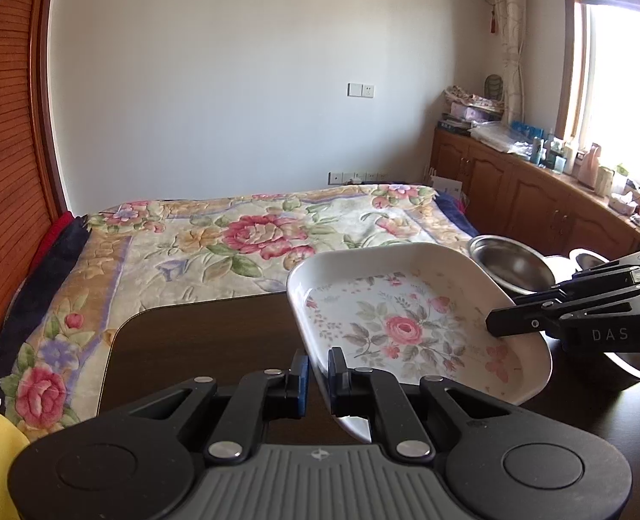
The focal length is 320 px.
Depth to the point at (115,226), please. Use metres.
0.89m
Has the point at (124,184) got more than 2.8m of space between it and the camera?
No
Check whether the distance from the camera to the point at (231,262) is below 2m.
Yes
